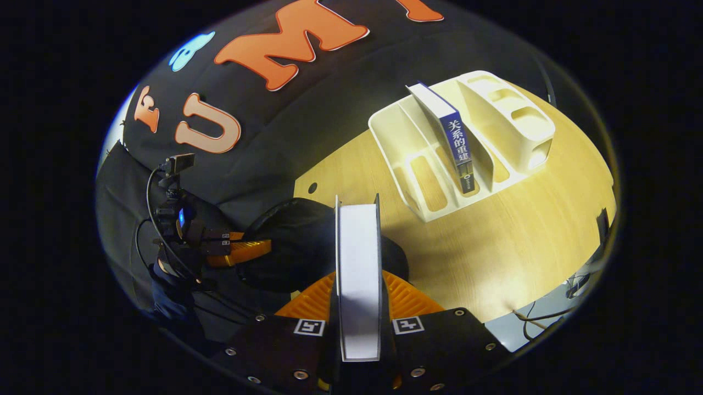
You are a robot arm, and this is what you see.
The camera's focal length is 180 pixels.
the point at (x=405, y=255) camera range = 38.1 centimetres
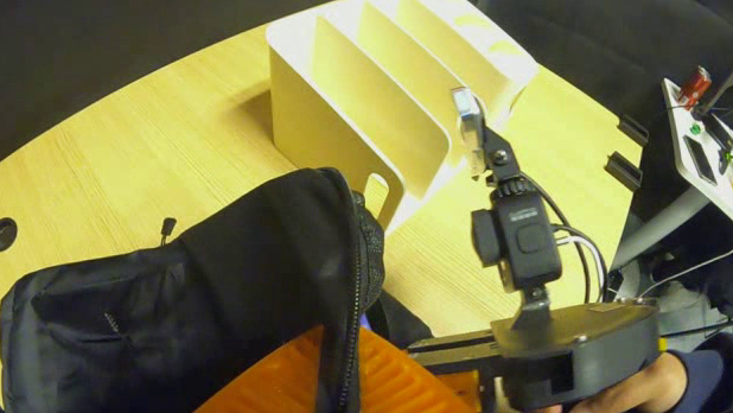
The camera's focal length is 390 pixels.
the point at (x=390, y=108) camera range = 41.6 centimetres
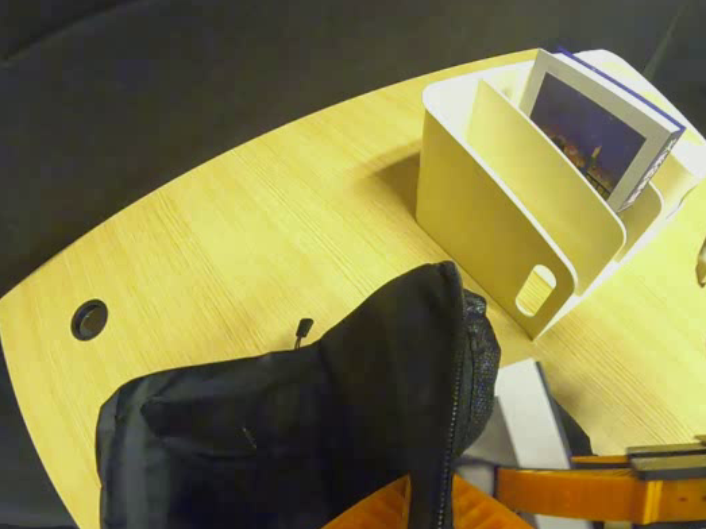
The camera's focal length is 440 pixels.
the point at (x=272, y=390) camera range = 35.2 centimetres
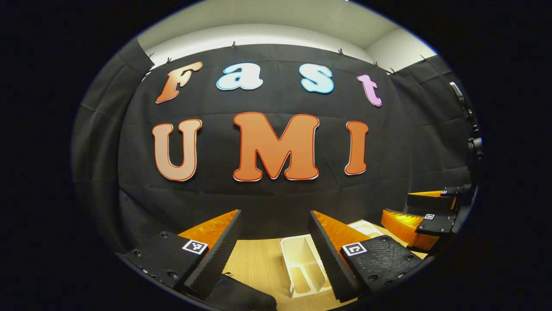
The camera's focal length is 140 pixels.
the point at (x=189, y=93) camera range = 49.1 centimetres
